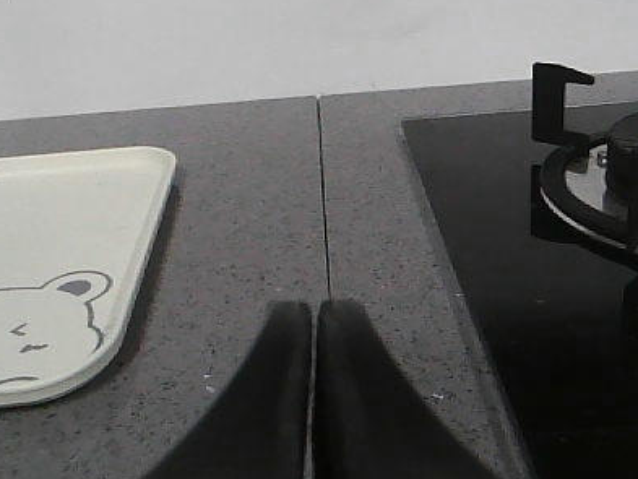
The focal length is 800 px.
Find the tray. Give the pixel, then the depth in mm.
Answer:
(43, 218), 489 mm

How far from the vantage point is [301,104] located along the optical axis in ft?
2.223

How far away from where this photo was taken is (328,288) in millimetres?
395

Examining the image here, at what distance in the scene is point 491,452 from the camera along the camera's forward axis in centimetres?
28.7

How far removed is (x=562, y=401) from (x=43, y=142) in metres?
0.473

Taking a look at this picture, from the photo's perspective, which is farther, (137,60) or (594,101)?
(137,60)

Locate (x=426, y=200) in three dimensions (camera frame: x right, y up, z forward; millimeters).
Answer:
(64, 24, 483)

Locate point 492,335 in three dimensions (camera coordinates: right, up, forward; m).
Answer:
(0.072, -0.039, 0.341)

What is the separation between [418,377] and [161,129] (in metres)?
0.382

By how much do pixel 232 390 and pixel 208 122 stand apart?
57.5 centimetres

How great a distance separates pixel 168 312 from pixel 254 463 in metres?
0.315

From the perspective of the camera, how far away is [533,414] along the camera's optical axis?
29.5 cm

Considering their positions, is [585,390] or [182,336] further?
[182,336]

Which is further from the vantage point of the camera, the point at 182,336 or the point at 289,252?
the point at 289,252

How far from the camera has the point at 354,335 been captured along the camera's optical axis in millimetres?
105

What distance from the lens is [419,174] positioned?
52.1 centimetres

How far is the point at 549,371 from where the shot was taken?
317mm

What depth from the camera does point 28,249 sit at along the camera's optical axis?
451 millimetres
